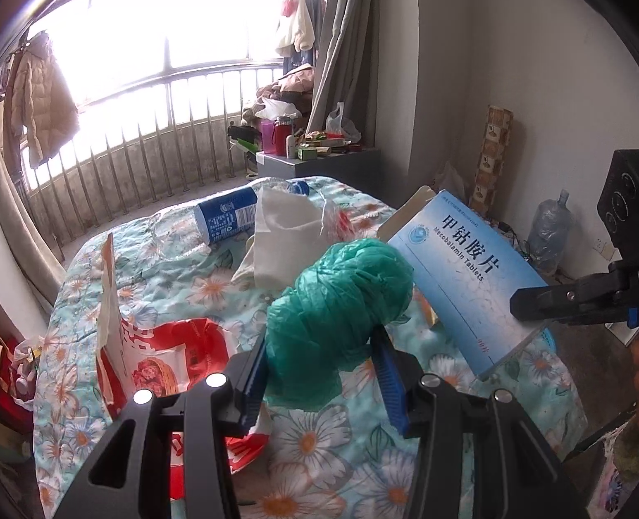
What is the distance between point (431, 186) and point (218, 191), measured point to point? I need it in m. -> 1.564 metres
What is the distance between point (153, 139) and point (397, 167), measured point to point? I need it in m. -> 1.811 metres
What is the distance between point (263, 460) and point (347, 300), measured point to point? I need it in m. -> 0.134 metres
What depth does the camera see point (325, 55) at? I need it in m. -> 1.050 metres
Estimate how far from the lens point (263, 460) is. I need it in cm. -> 13.1 centimetres
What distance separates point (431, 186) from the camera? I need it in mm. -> 1419 millimetres
